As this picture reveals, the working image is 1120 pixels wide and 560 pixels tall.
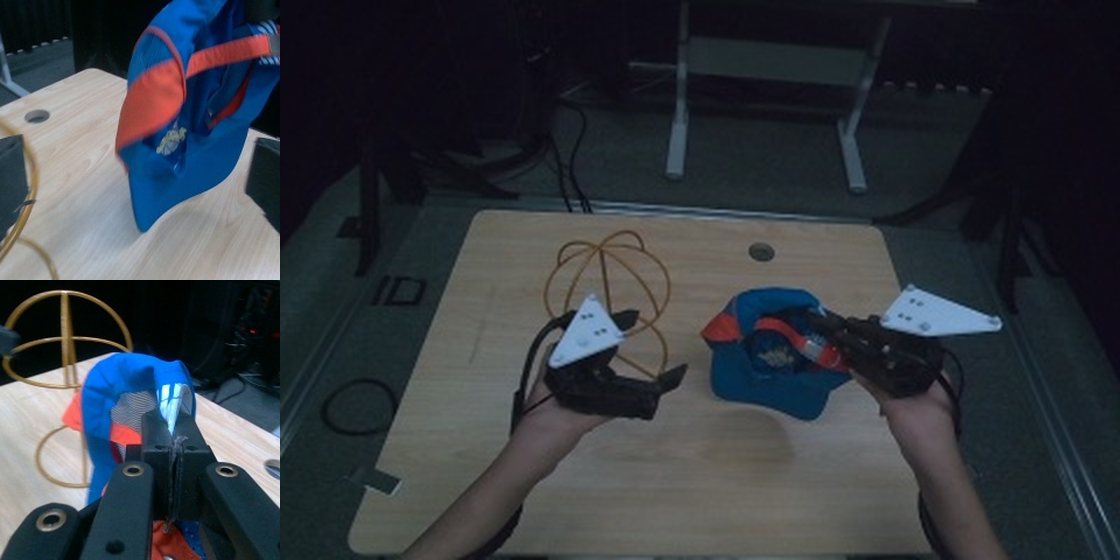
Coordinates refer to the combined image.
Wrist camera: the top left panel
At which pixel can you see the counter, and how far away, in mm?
(87, 175), 385 mm

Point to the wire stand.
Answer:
[35,180]

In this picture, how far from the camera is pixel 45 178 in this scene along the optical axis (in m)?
0.372

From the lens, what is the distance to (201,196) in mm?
376

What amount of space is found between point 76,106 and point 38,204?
0.830 ft

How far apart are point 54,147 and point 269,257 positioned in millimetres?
345

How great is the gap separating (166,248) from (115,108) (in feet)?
1.026

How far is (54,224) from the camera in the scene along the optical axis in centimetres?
31.4

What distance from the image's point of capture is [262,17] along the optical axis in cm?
19.2

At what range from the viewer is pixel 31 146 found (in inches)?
16.68

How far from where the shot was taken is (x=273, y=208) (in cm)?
8.7

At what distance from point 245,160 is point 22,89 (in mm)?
1632

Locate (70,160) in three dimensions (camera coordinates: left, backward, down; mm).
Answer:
(114, -407, 33)

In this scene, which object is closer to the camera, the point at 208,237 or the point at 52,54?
the point at 208,237

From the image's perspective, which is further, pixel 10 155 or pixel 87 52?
pixel 87 52

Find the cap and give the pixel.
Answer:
(192, 117)

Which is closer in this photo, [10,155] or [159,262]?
[10,155]

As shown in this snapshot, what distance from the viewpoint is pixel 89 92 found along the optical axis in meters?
0.581

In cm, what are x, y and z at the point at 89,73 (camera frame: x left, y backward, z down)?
(13.4, -65.6, -17.3)

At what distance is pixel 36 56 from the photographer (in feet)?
7.173
